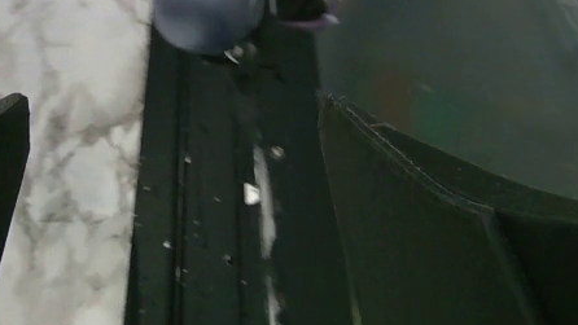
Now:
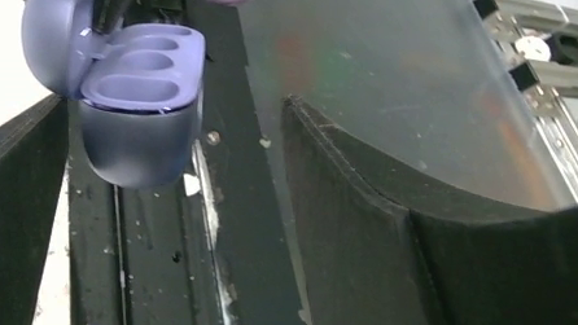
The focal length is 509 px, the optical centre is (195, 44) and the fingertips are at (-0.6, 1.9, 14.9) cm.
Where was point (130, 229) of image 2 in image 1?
[188, 227]
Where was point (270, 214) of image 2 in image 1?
[328, 233]
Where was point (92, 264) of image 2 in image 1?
[151, 255]
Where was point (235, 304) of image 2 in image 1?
[283, 314]
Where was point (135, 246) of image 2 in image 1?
[191, 243]
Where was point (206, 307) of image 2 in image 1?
[255, 312]
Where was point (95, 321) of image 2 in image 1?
[149, 307]
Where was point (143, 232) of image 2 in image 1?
[200, 231]
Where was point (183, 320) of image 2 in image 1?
[230, 320]
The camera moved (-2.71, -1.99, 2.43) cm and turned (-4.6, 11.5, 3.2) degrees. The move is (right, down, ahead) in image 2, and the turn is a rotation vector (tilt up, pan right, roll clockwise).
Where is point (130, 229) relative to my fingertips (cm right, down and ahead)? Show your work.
Match in image 1: (188, 227)
Lens distortion: small
With the camera's turn undone = (188, 227) rotated by (4.6, -11.5, -3.2) degrees = (95, 188)
Disparity in y = 188 − 229 = -41 px
Pixels from centre = 188 − 44 = 144 px
Depth = (focal length × move down − pixels from centre × move ahead) / disparity = (509 × (-1.99) − 144 × 2.43) / (-41) = (-1012.91 − 349.92) / (-41) = -1362.83 / (-41) = 33.2 cm
Right of the camera = (x − centre x) × depth / focal length = (130 − 195) × 33.2 / 509 = -4.2 cm
Down from the camera = (y − centre y) × depth / focal length = (229 − 44) × 33.2 / 509 = 12.1 cm
Offset = (right, down, depth) − fingertips = (-4.2, 12.1, 33.2) − (-0.6, 1.9, 14.9) = (-3.6, 10.2, 18.3) cm
Between the fingers? no
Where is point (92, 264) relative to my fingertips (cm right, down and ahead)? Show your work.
Match in image 1: (151, 255)
Lens distortion: small
With the camera's turn undone = (151, 255) rotated by (4.6, -11.5, -3.2) degrees = (59, 220)
Disparity in y = 220 − 264 = -44 px
Pixels from centre = 220 − 44 = 176 px
Depth = (focal length × move down − pixels from centre × move ahead) / disparity = (509 × (-1.99) − 176 × 2.43) / (-44) = (-1012.91 − 427.68) / (-44) = -1440.59 / (-44) = 32.7 cm
Right of the camera = (x − centre x) × depth / focal length = (92 − 195) × 32.7 / 509 = -6.6 cm
Down from the camera = (y − centre y) × depth / focal length = (264 − 44) × 32.7 / 509 = 14.1 cm
Offset = (right, down, depth) − fingertips = (-6.6, 14.1, 32.7) − (-0.6, 1.9, 14.9) = (-6.0, 12.2, 17.8) cm
Between the fingers? no
